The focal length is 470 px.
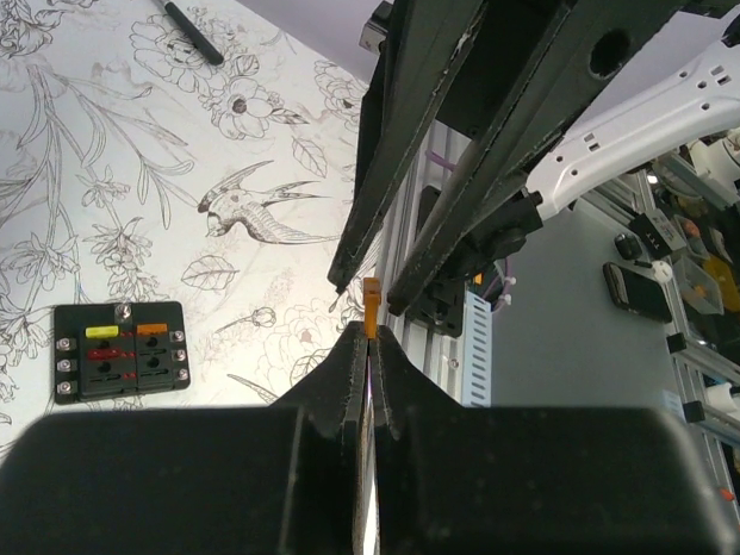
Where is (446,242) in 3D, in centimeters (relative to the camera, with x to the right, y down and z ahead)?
(1.9, -0.9, 11.9)

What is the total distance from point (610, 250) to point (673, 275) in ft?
0.582

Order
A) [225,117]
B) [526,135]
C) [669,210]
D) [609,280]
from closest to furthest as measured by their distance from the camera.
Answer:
1. [526,135]
2. [225,117]
3. [609,280]
4. [669,210]

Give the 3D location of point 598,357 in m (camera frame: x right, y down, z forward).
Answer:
(0.319, 0.112, 0.643)

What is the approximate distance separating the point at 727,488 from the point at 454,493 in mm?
878

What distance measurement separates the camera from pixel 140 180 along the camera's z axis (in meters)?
0.408

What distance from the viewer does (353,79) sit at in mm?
636

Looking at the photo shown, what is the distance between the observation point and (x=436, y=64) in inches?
4.29

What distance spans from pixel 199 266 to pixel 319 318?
117 mm

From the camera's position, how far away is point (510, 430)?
33 millimetres

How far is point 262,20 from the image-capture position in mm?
590

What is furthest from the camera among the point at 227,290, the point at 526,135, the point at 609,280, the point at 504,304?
the point at 609,280

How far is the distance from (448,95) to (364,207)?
0.226 ft

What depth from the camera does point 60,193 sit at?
368mm

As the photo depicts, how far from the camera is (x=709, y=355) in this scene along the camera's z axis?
2.593 feet

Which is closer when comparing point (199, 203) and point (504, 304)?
point (199, 203)

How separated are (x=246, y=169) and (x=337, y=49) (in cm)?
26.9

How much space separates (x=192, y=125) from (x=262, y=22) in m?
0.218

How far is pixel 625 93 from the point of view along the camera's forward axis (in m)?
0.704

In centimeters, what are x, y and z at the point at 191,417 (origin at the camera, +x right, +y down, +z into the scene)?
(-1.3, 1.0, 3.4)

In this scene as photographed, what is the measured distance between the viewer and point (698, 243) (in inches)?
40.47

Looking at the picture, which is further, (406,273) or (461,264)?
(461,264)

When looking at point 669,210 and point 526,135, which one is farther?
point 669,210
